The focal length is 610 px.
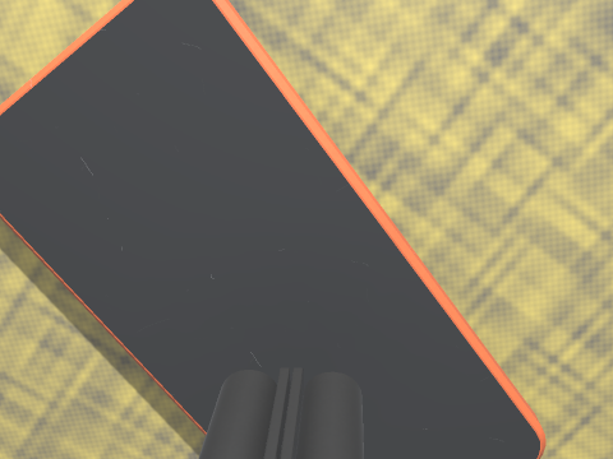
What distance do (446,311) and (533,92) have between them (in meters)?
0.057

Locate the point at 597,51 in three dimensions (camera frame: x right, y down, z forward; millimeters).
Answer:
(67, -41, 138)

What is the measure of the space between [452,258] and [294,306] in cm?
4.2

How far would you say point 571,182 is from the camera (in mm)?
148

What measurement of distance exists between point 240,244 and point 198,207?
0.044ft

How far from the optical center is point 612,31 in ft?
0.448

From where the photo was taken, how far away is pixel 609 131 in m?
0.144

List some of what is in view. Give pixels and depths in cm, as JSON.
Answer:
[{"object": "phone", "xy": [233, 232], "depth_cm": 14.9}]

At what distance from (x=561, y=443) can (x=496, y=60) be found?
0.109 meters

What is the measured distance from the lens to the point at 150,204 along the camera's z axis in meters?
0.148

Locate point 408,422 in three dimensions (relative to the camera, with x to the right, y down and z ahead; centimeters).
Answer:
(2.7, 5.2, 16.3)

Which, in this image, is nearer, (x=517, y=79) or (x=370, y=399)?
(x=517, y=79)

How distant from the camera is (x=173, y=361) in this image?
0.162 metres

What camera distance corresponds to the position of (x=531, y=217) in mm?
152

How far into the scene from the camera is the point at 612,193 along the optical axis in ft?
0.487

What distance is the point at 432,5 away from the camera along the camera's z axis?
13.8 cm
